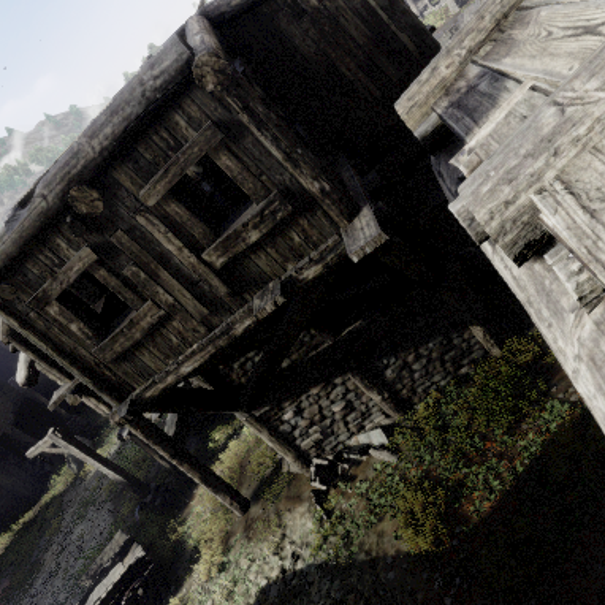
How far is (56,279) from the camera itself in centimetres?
670

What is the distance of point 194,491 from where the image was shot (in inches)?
606

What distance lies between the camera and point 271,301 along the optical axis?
658 centimetres

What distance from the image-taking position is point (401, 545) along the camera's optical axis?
351 inches

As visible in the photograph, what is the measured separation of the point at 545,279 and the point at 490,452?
7.60 meters

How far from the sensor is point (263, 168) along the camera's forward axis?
6.12 meters

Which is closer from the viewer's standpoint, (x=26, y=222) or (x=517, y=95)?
(x=517, y=95)

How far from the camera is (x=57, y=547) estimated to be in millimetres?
19972

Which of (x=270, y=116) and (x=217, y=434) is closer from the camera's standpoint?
(x=270, y=116)

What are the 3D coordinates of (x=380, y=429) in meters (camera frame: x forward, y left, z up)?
(10.86, -1.57, -2.60)

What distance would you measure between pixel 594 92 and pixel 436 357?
29.3ft

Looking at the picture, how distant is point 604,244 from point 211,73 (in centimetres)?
498

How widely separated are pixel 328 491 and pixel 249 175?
7658 millimetres

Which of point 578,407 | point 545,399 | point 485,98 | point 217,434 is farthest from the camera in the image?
point 217,434

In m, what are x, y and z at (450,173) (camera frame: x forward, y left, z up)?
(3.50, -1.00, 0.90)

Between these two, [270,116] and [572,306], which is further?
[270,116]

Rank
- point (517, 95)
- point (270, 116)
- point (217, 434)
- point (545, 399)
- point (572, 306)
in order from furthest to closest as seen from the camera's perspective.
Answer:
point (217, 434)
point (545, 399)
point (270, 116)
point (517, 95)
point (572, 306)

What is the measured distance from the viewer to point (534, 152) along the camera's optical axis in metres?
1.94

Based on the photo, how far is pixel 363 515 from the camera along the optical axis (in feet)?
32.7

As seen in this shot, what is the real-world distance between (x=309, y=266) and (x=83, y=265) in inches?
120

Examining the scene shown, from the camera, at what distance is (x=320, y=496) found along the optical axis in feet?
36.6

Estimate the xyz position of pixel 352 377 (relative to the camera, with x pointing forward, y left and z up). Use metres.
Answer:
(10.52, -0.97, -1.49)

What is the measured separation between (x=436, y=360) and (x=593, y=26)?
8596 millimetres
